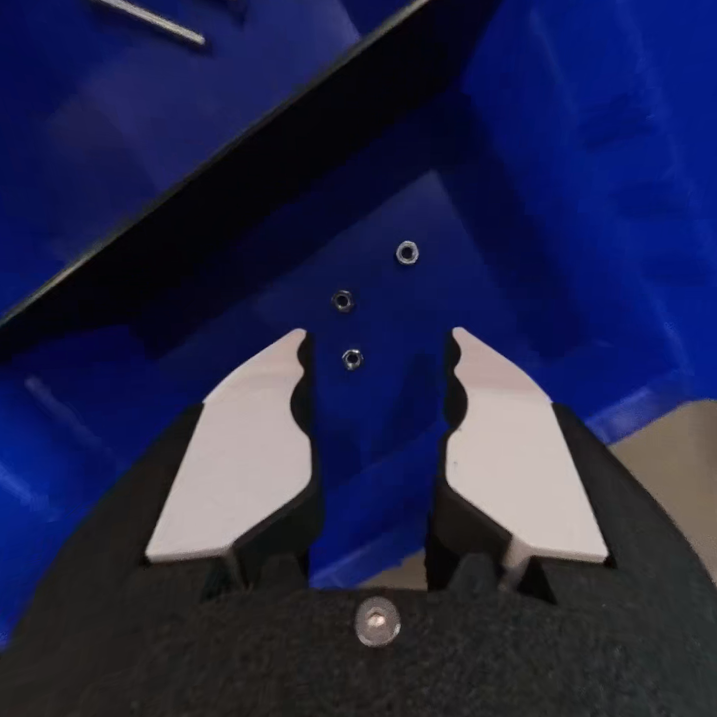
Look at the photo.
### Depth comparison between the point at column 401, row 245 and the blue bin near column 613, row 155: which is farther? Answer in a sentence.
Of the point at column 401, row 245 and the blue bin near column 613, row 155, the camera is farther from the point at column 401, row 245.

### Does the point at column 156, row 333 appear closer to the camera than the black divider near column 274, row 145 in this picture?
no

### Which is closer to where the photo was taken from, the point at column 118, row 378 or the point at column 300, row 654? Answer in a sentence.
Between the point at column 118, row 378 and the point at column 300, row 654, the lens is nearest to the point at column 300, row 654.

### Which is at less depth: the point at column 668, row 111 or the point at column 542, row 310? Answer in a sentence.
Of the point at column 542, row 310 and the point at column 668, row 111, the one nearer the lens is the point at column 668, row 111.

